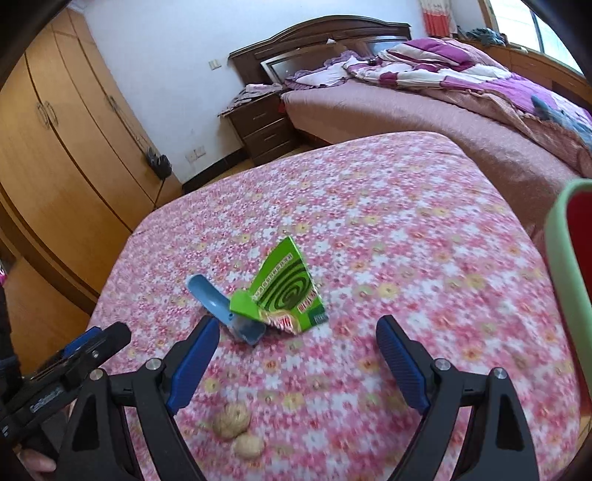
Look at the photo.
Of the surface at column 289, row 89 and the surface at column 403, row 236, the more distant from the viewpoint is the surface at column 289, row 89.
Of the surface at column 339, row 167 and the surface at column 275, row 383, the one in front from the camera's view is the surface at column 275, row 383.
The camera sees the surface at column 432, row 138 at a depth of 8.9 in.
The surface at column 351, row 306 lies at roughly 5.4 in from the camera.
The surface at column 417, row 303 sits 4.8 in from the camera.
